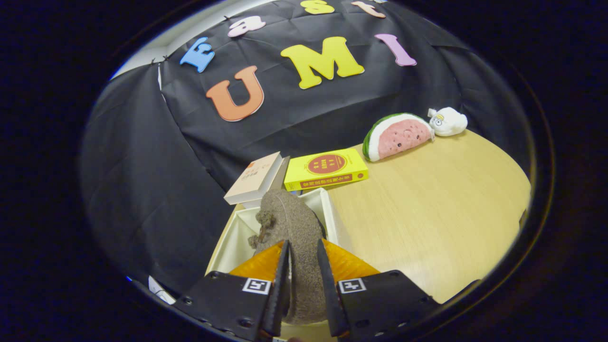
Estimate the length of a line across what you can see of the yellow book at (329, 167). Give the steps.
Real size ≈ 26.3 cm
Endpoints: (285, 175), (364, 162)
Size in pixels = √((364 - 285)² + (175 - 162)²) = 80 px
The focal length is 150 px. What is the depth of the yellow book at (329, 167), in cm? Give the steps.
Distance from the camera = focal length · real size / size in pixels = 150 · 26.3 / 80 = 49.3 cm
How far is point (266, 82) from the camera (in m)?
0.64
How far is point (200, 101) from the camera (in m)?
0.65
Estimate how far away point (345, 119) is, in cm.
73.3
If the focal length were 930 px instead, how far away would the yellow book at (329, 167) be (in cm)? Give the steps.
Distance from the camera = focal length · real size / size in pixels = 930 · 26.3 / 80 = 305.7 cm
